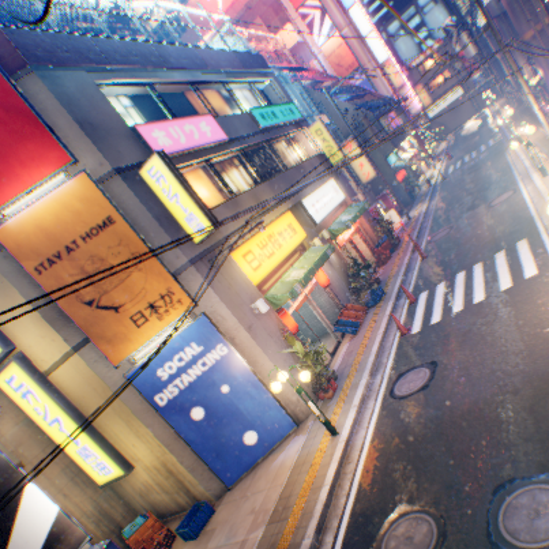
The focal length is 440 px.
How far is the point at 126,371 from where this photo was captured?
1189cm

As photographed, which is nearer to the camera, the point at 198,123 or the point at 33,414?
the point at 33,414

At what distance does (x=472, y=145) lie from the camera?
144 ft

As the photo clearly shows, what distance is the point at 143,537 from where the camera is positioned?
12.5 metres

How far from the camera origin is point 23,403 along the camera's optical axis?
42.7ft

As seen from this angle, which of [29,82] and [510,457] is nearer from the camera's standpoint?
[510,457]

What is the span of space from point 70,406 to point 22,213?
209 inches

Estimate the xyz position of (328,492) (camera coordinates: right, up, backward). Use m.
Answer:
(1.19, -4.73, -8.87)

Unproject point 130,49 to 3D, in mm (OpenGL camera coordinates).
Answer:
(-4661, 7279, -15908)

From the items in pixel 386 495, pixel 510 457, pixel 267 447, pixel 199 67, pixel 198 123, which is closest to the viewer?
pixel 510 457

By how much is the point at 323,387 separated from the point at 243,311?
11.0 ft

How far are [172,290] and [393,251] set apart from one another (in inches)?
623

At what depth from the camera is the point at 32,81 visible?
475 inches

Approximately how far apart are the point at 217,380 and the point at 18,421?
6159 millimetres

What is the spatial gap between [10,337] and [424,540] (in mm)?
11601

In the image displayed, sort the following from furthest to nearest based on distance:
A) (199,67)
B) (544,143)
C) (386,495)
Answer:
1. (544,143)
2. (199,67)
3. (386,495)

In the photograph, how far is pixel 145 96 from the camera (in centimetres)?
1645

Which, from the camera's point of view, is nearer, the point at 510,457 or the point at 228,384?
the point at 510,457

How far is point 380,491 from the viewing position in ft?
26.4

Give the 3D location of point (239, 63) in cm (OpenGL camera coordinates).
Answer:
(-156, 995, -2258)

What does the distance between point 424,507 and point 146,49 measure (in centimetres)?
1676

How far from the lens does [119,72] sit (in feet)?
48.6

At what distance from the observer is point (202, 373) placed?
12106 mm
